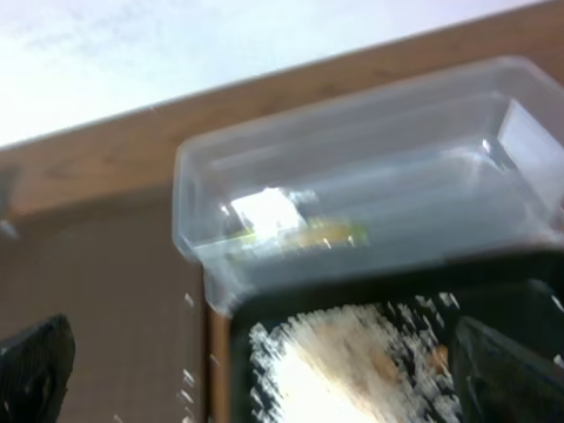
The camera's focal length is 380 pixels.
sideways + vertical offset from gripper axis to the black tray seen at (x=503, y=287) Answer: right: 0.20 meters, then down: 0.11 meters
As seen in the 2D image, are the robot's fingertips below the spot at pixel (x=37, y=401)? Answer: no
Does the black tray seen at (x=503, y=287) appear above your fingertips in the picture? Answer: yes
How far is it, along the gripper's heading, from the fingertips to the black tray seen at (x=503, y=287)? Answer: 0.18 meters
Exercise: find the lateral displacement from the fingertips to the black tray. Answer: right: 0.20 meters
